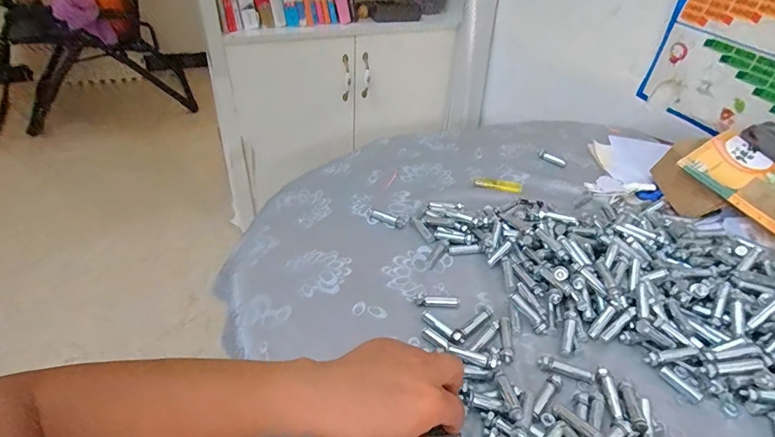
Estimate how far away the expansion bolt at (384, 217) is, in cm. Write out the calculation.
Endpoints: (367, 213), (405, 225)
Physical span ≈ 5.7 cm
Span in the image = √((405 - 367)² + (225 - 213)²) = 40 px
Focal length ≈ 420 px
Distance from the camera = focal length × physical span / span in the image = 420 × 5.7 / 40 = 59.9 cm
